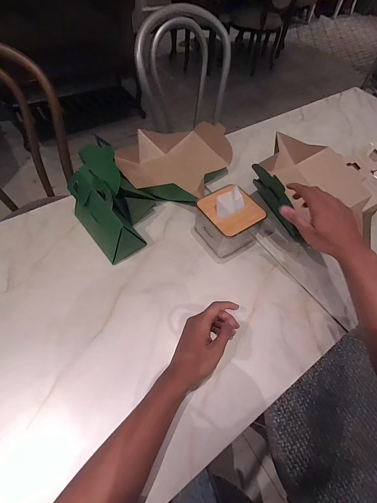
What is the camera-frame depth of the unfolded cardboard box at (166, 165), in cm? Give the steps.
Opposite edges: (115, 163), (232, 151)
Physical span parallel to the image plane ~ 30.8 cm
Span in pixels = sqrt((232 - 115)**2 + (163 - 151)**2) = 118 px
Focal length ~ 240 px
Distance = focal length * physical span / span in pixels = 240 * 30.8 / 118 = 62.6 cm
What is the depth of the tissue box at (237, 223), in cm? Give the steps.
Opposite edges: (208, 195), (248, 244)
Physical span parallel to the image plane ~ 13.6 cm
Span in pixels = sqrt((248 - 208)**2 + (244 - 195)**2) = 63 px
Distance = focal length * physical span / span in pixels = 240 * 13.6 / 63 = 51.8 cm
